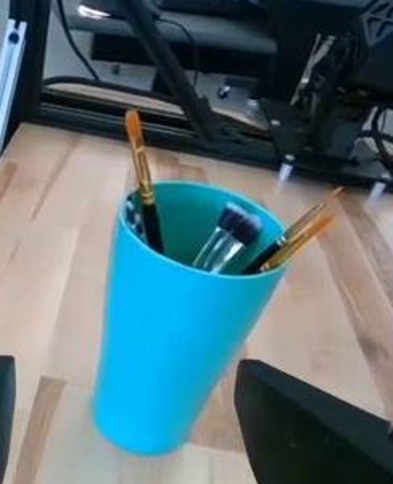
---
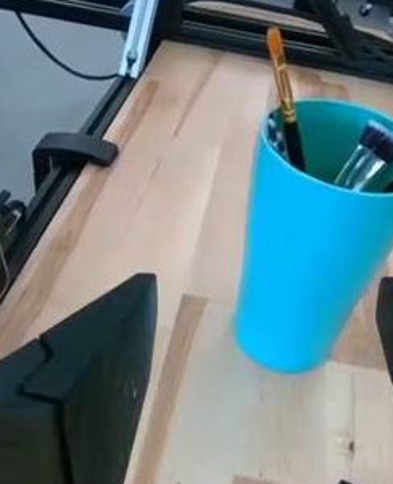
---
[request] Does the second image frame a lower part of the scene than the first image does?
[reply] Yes
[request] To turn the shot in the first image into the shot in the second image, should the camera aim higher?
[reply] No
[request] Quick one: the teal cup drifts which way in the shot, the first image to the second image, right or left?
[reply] Right
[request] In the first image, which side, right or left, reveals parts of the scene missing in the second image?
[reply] Right
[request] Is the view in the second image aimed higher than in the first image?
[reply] No
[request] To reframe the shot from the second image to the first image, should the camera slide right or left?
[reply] Right
